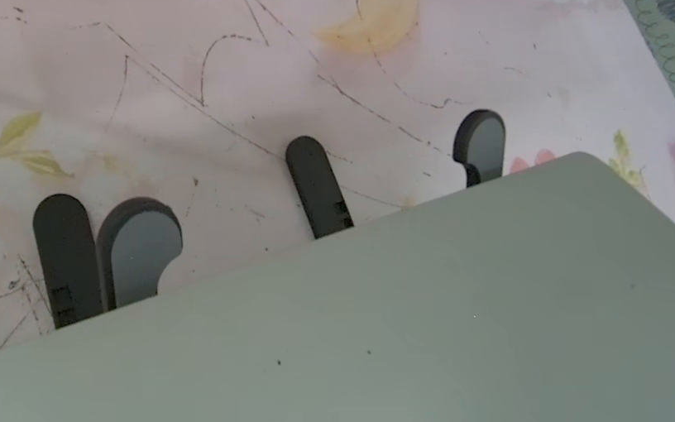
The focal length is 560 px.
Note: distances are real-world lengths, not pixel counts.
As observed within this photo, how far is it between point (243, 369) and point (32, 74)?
0.214 metres

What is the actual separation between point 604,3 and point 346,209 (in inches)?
15.79

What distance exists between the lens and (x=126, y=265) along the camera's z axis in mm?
172

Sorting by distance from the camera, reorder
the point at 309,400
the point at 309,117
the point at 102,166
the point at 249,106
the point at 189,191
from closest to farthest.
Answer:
1. the point at 309,400
2. the point at 102,166
3. the point at 189,191
4. the point at 249,106
5. the point at 309,117

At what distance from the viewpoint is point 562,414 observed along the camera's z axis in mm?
216

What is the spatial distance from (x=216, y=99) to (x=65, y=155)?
103 millimetres

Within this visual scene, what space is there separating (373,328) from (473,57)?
0.343 meters

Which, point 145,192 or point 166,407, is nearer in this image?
point 166,407

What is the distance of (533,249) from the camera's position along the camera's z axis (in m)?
0.257

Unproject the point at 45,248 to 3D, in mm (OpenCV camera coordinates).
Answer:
(-150, 19, 262)

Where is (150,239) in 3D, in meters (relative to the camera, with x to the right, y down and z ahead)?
(-0.062, 0.009, 0.175)

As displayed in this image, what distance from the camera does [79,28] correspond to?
30.3 cm

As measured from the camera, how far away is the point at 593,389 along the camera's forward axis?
0.229 metres

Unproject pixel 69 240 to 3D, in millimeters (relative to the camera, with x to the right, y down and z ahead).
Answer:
(-141, 15, 269)

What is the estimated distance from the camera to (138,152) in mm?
306

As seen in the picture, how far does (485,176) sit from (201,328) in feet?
0.530

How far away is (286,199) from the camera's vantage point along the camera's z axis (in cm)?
35.5

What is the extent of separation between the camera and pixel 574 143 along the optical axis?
53.3 cm

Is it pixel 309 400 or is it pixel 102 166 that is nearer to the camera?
pixel 309 400

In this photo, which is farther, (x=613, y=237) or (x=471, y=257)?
(x=613, y=237)

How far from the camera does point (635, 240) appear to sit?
28.8 cm

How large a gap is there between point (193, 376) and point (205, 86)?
0.724ft

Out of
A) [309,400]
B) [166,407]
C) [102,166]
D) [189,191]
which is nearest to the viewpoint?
[166,407]
